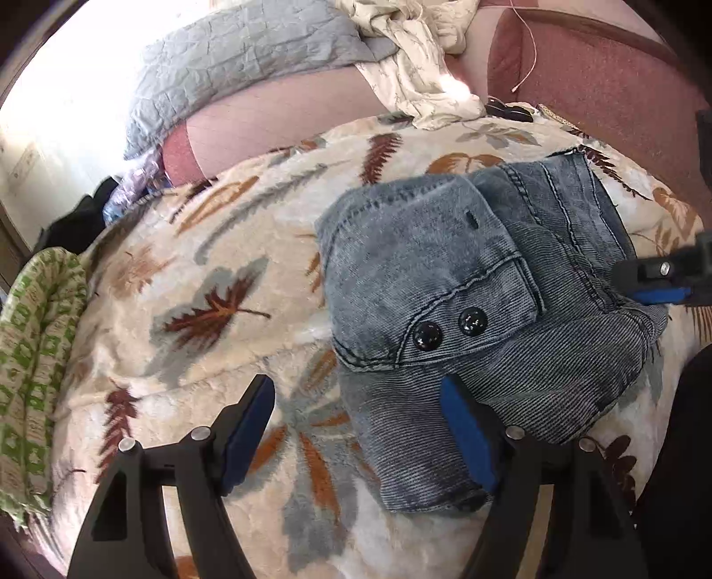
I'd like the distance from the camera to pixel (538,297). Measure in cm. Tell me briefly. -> I'd estimate 10.8 cm.
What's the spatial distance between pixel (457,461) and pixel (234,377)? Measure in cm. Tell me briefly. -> The distance is about 15.7 cm.
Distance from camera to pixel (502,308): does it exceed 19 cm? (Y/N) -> N
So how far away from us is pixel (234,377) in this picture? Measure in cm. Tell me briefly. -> The depth is 18.1 cm.
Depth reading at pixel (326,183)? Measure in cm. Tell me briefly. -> It's roughly 34.4 cm from the lens.
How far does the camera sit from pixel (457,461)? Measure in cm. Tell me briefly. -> It's about 9.0 cm away.
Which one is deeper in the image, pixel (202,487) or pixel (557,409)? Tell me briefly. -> That would be pixel (557,409).
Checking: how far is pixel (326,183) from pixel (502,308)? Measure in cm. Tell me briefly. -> Close to 30.5 cm.
